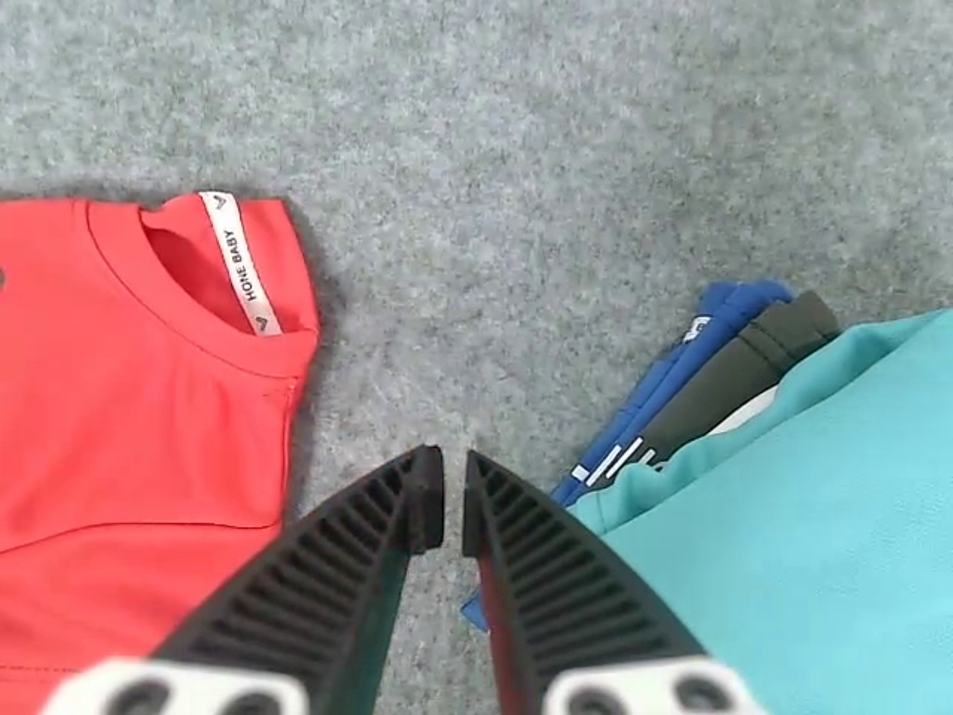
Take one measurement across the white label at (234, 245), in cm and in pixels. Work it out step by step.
Actual size ≈ 5.2 cm
Edges: (216, 193), (266, 333)
Size in pixels = √((266 − 216)² + (333 − 193)²) = 149 px
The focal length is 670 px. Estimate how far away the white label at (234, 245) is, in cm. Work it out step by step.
Depth = focal length × actual size / size in pixels = 670 × 5.2 / 149 = 23.4 cm
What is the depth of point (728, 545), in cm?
19.6
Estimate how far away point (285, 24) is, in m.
0.246
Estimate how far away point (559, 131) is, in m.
0.256
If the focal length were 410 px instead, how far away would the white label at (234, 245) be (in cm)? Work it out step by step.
Depth = focal length × actual size / size in pixels = 410 × 5.2 / 149 = 14.3 cm
